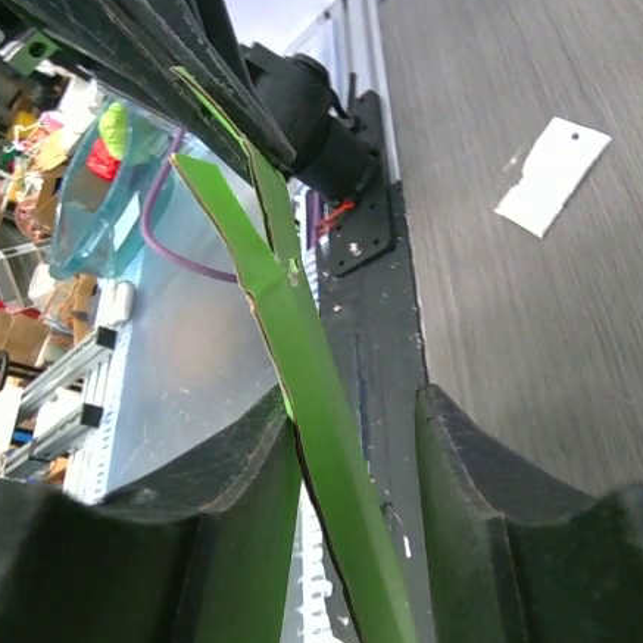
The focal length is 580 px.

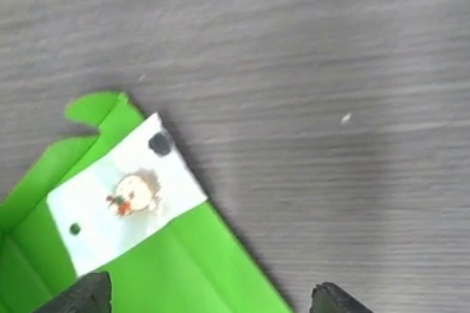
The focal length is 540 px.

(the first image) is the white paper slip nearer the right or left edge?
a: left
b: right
b
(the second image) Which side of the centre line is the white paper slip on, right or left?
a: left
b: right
a
